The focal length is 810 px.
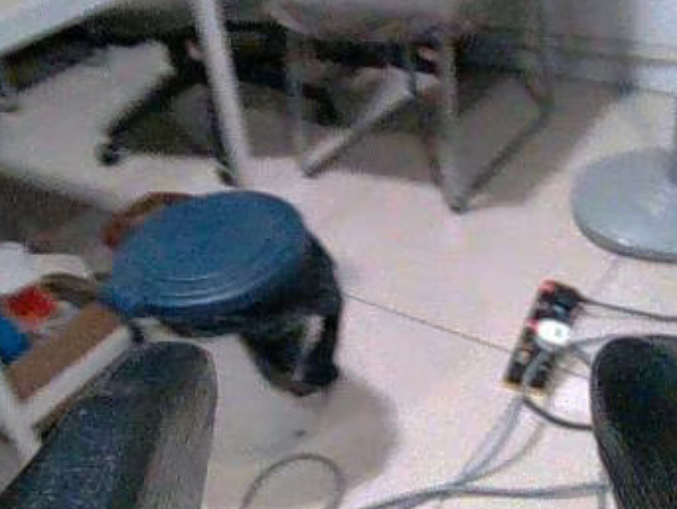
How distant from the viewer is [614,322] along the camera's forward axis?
1.22 metres

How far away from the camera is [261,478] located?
106.4 centimetres

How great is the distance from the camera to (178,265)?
95.9cm

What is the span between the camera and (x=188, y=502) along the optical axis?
0.288 ft

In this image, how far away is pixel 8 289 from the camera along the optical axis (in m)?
1.16

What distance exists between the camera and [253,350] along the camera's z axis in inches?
38.07

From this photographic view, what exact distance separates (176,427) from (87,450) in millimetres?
12

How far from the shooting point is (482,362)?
1185 millimetres

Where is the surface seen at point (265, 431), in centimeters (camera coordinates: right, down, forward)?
(-9.8, 23.6, 106.3)

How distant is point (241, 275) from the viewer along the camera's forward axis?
93.1 cm

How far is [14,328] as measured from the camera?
1126 mm

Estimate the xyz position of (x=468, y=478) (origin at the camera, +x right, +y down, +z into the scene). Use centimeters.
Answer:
(16.6, 28.8, 102.1)

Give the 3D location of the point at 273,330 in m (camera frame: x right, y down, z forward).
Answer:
(-0.078, 0.091, 0.953)
